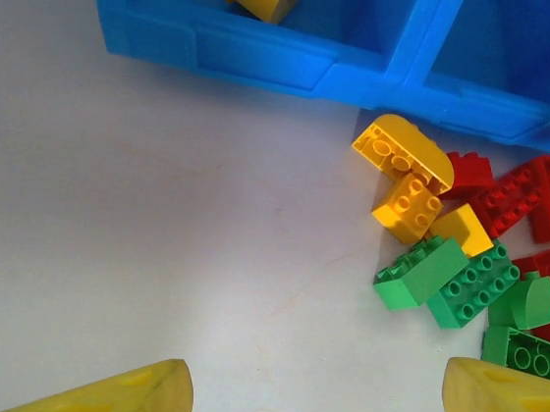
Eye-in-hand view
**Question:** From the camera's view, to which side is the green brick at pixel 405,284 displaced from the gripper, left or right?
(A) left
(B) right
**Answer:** (B)

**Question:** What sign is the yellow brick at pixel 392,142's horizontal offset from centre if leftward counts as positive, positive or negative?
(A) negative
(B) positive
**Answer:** (A)

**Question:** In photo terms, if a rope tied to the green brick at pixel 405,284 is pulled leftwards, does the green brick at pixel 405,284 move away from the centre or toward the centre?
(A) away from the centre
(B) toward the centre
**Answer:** (B)

